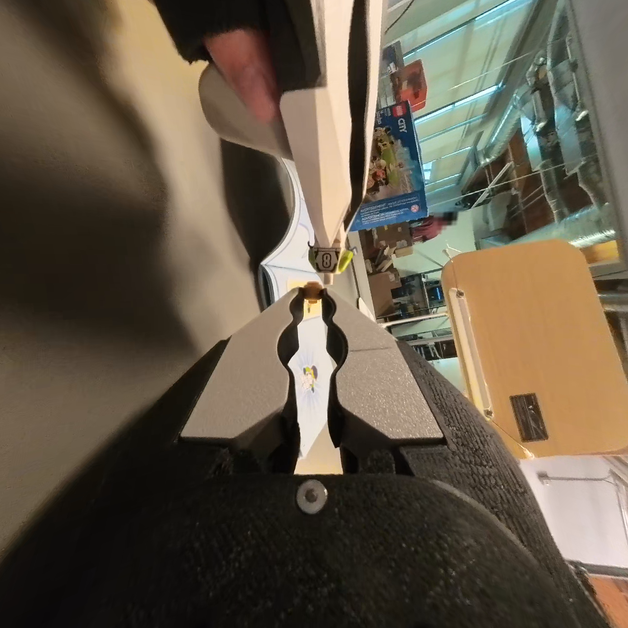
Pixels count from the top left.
**Question:** How far is the point at [124, 245] from me, looking through this camera? Reply in plain English.
**Answer:** The point at [124, 245] appears at a camera distance of 0.098 metres.

**Question:** How much farther off is the point at [582, 152] than the point at [432, 370]? Reply in plain English.
**Answer:** The front-to-back separation from the point at [432, 370] back to the point at [582, 152] is 2.616 metres.

**Question:** Say the depth of the point at [246, 176]. Reply in plain English.
**Answer:** The point at [246, 176] has a depth from the camera of 0.190 metres.

**Question:** Estimate how far the point at [534, 64] lies from the point at [575, 111] in the physical scene. Reply in plain English.
**Answer:** The Euclidean distance from the point at [575, 111] to the point at [534, 64] measures 1.060 metres.

**Question:** how far away is the point at [534, 64] from the camera in this shot
Reply in plain English.
**Answer:** From the viewpoint of this photo, the point at [534, 64] is 3.149 metres away.

**Question:** Quick one: depth of the point at [189, 11]? Reply in plain English.
**Answer:** The point at [189, 11] sits 0.069 metres from the camera.

**Question:** I'd like the distance from the camera to the point at [575, 111]. Reply in plain English.
**Answer:** The image puts the point at [575, 111] at a depth of 2.657 metres.

